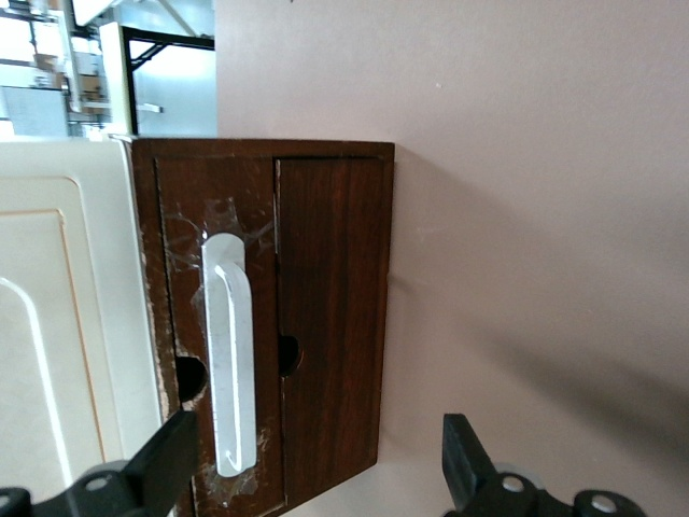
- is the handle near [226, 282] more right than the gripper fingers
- no
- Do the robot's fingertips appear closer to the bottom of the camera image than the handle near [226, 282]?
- yes
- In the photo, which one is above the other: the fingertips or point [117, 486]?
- the fingertips
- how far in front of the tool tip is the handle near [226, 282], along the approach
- 0.130 m
